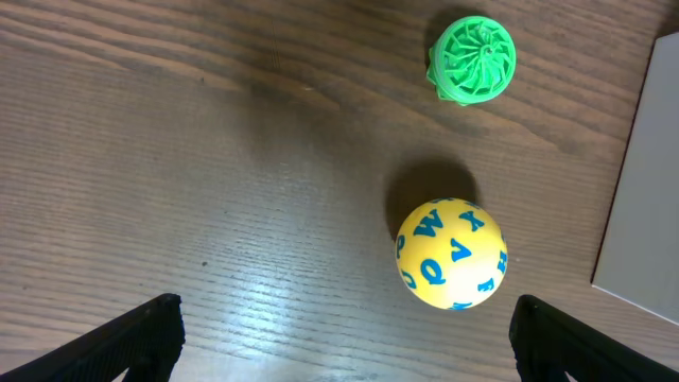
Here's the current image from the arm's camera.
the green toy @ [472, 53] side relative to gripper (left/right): right
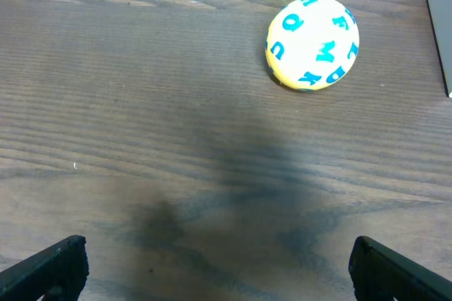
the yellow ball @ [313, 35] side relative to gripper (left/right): right
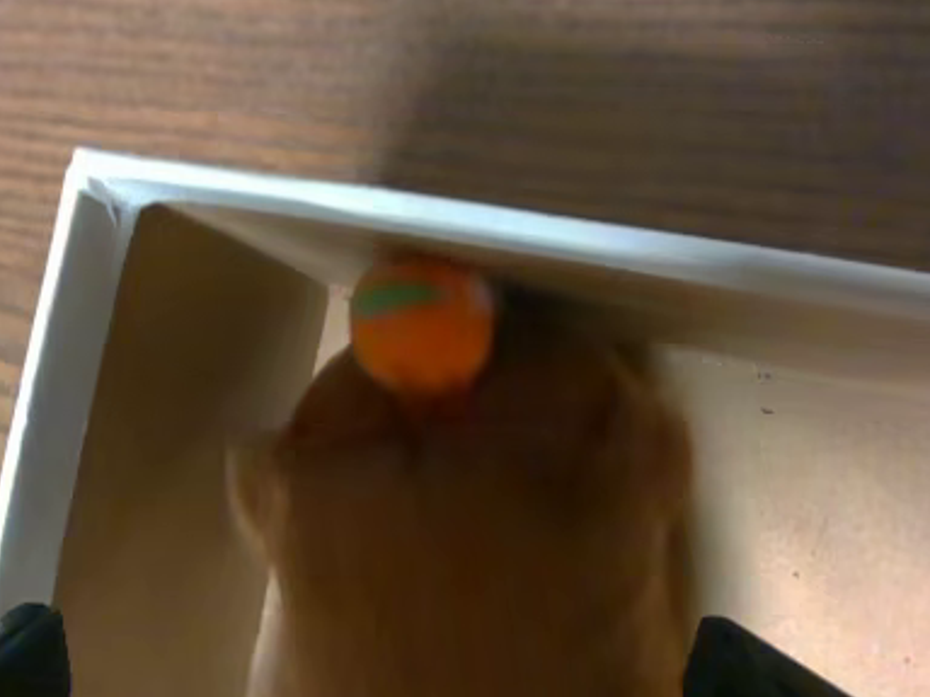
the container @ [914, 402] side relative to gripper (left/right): right
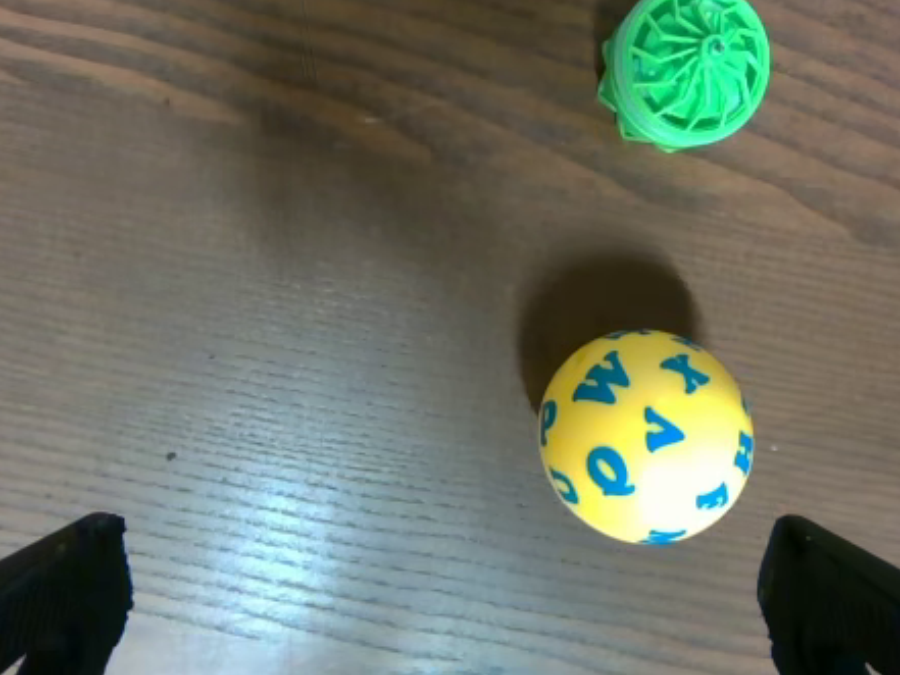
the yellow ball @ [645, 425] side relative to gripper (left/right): right
